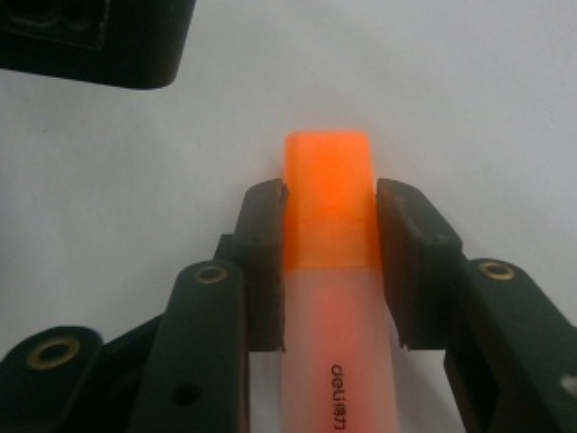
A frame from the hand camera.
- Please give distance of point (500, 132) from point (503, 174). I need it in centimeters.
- 1.6 centimeters
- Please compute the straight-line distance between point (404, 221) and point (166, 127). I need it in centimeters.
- 8.9 centimeters
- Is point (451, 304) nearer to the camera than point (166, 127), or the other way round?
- point (451, 304)
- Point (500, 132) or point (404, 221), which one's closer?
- point (404, 221)
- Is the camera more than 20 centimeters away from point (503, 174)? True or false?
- false
